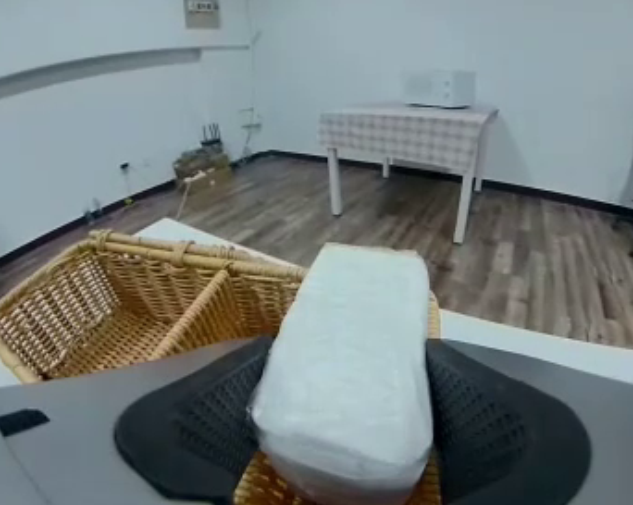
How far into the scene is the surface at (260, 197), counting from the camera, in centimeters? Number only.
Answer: 249.8
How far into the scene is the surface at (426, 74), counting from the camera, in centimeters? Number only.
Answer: 148.2
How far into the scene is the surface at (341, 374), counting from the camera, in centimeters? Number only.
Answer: 9.0
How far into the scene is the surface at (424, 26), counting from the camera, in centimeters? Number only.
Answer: 172.7
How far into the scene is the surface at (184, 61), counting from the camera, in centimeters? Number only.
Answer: 240.5
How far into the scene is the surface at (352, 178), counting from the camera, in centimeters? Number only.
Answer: 261.9
